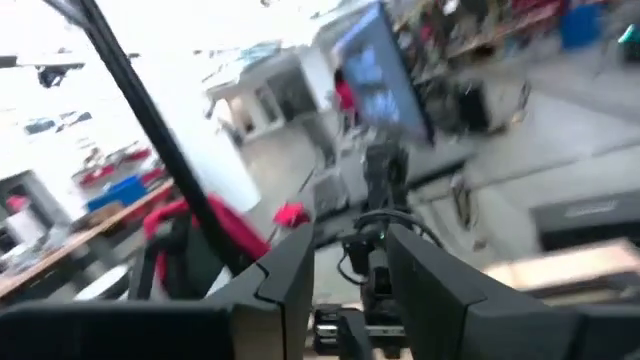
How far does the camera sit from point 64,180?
11.775ft

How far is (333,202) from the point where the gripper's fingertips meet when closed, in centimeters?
119.1

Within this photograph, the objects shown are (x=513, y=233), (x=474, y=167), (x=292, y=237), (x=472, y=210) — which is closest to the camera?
(x=292, y=237)

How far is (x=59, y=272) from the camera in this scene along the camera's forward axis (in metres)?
2.829

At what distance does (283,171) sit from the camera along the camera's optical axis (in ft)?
16.459

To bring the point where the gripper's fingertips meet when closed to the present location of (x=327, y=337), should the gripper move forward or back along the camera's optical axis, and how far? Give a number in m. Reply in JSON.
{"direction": "forward", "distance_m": 0.256}

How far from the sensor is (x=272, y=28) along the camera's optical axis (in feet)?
15.564

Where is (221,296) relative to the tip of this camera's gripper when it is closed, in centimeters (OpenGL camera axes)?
(-2.9, -0.3, 4.7)

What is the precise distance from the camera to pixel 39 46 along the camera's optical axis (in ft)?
8.815

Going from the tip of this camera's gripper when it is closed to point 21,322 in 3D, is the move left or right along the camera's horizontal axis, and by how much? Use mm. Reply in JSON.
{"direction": "left", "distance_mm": 43}

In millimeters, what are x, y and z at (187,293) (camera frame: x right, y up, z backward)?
(-641, -541, -1559)

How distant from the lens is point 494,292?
0.202 ft

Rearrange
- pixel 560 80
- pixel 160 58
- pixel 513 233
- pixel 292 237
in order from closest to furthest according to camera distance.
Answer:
pixel 292 237, pixel 513 233, pixel 160 58, pixel 560 80

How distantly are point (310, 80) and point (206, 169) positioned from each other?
2.040 meters

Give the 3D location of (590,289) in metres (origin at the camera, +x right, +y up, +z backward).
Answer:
(0.512, -0.205, -0.610)

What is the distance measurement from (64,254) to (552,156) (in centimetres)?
422.2

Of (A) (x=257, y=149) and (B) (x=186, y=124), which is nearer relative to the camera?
(B) (x=186, y=124)

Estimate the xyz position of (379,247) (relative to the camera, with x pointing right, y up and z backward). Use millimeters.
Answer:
(81, -91, -448)

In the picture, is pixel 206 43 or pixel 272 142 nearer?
pixel 206 43

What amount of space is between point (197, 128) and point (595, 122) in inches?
173.43

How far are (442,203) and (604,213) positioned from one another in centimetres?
121.4

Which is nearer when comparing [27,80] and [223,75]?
[27,80]

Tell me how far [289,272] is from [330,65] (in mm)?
5178

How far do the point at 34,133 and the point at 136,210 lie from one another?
4.372 ft

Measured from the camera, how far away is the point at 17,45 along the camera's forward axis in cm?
257.9

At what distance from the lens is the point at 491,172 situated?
2.948 meters

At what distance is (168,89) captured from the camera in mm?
4169
